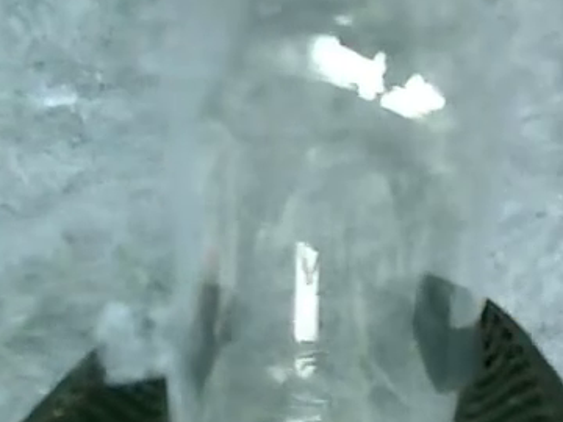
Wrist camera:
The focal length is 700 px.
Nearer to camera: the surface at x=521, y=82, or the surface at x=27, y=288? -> The surface at x=521, y=82
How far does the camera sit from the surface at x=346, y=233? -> 10.7 cm
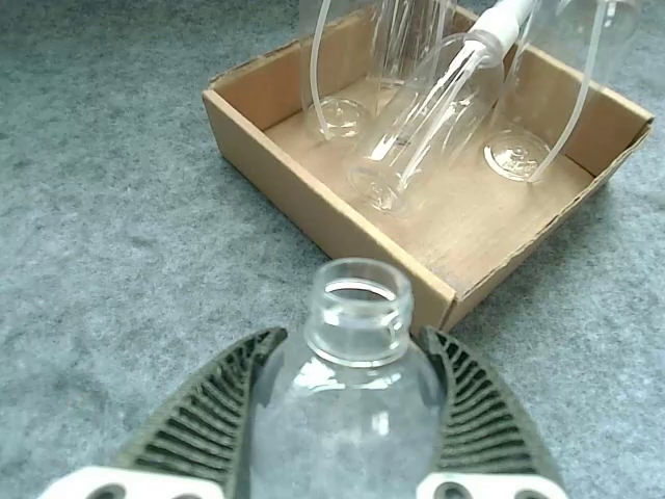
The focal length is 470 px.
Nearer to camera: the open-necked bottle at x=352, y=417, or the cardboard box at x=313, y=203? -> The open-necked bottle
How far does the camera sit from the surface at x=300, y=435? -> 9.3 cm
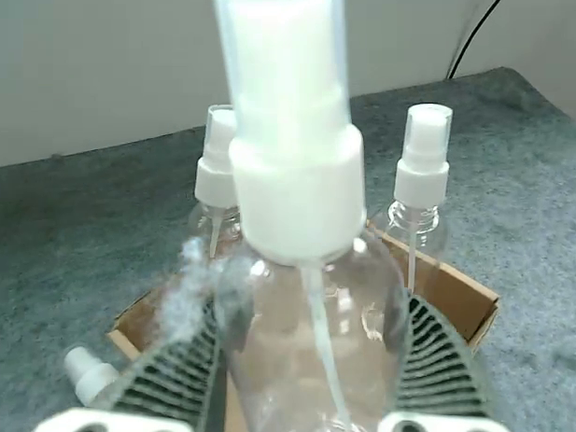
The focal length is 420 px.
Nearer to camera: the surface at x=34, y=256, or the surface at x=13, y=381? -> The surface at x=13, y=381
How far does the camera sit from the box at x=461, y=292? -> 24.4 cm
